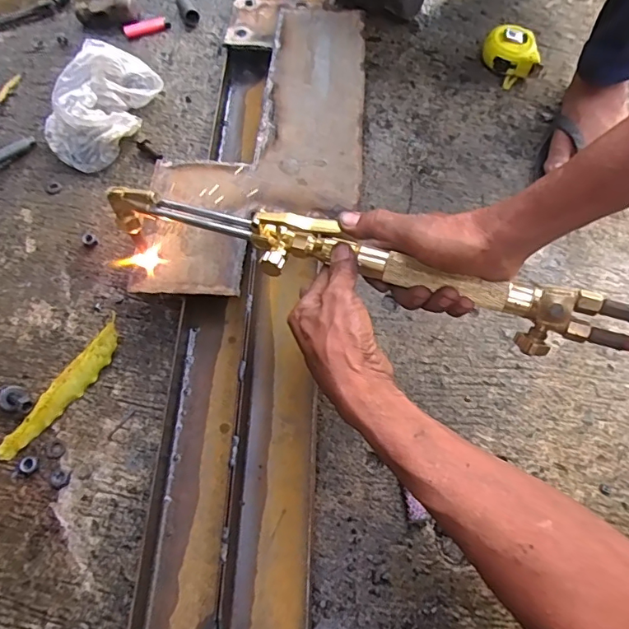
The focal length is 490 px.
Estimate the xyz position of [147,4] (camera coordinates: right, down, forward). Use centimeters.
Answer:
(-28.8, -53.6, 85.2)

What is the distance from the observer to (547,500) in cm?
30.7

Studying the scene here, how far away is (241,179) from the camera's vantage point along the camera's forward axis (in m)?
0.604

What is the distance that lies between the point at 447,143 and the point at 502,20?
289 millimetres

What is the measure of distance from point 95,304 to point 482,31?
71.0 centimetres

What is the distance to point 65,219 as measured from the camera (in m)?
0.653

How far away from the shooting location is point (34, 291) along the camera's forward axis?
0.604 m

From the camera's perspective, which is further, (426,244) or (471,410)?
(471,410)

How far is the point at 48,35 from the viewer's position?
0.818 metres

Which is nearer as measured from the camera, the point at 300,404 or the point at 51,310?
the point at 300,404

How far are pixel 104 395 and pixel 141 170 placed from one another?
0.325m

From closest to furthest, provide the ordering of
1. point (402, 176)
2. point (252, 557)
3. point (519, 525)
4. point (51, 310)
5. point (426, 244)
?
point (519, 525) → point (426, 244) → point (252, 557) → point (51, 310) → point (402, 176)

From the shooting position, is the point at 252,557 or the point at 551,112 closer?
the point at 252,557

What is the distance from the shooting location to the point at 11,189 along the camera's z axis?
678 millimetres

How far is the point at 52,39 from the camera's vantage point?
811 mm

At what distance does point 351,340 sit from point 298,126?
38.4cm

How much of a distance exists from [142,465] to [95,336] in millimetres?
158

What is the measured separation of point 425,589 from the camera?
457 mm

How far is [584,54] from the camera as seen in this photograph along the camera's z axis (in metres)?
0.622

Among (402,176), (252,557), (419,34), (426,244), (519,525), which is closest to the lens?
(519,525)

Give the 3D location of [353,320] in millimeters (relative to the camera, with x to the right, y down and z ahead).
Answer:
(29, 5, 368)

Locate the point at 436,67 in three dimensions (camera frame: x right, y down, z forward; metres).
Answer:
(0.186, -0.375, 0.748)

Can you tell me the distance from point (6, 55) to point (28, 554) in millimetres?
770
